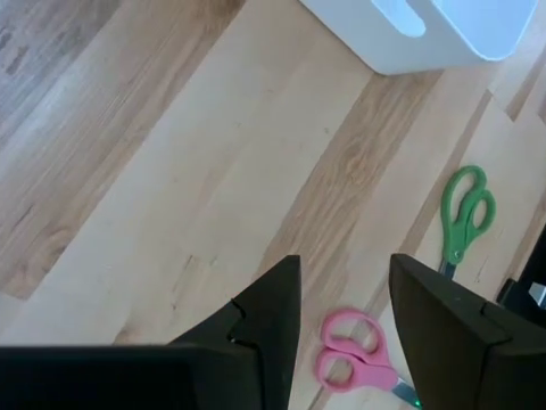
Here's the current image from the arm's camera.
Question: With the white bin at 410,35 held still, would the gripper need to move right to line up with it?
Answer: yes

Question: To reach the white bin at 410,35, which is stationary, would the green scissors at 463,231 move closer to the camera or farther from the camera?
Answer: closer

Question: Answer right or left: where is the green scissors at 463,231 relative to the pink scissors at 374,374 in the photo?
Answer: right

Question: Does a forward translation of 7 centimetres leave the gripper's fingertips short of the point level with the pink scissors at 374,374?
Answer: yes

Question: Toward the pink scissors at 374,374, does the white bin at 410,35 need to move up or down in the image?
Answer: down

